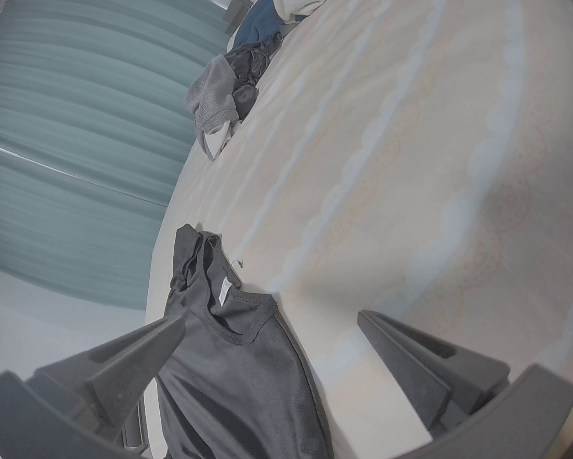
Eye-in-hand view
The depth of the spot at [202, 221] is 36.2 cm.
Depth comparison of the spot at [294, 135] and the spot at [290, 280]: the farther is the spot at [294, 135].
In camera coordinates, the spot at [385, 77] has a depth of 11.8 cm.
distance from the spot at [257, 297] to the spot at [202, 221] is roughly 25.6 cm
The camera's distance to the spot at [257, 297] comes out to 16.6 cm.
From the lens, the spot at [140, 313] is about 198.4 cm away.
The estimated depth of the spot at [244, 389] from the camera is 14.2 cm.
